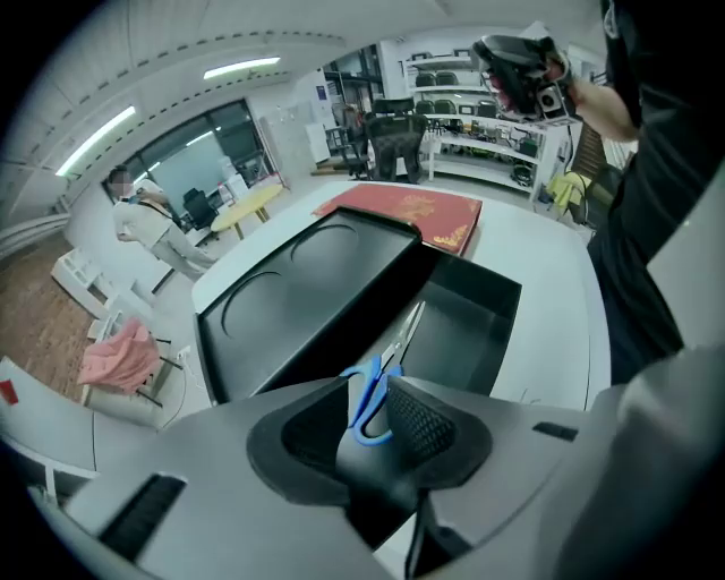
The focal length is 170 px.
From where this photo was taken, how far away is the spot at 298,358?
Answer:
about 125 millimetres
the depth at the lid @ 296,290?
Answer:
about 164 millimetres
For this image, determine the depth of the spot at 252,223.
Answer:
about 2742 millimetres
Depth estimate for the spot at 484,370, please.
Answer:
about 136 millimetres
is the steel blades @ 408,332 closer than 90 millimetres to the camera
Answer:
no
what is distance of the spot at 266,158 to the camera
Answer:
about 3299 millimetres
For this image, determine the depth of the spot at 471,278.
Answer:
about 169 millimetres
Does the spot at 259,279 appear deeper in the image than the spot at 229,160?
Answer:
no
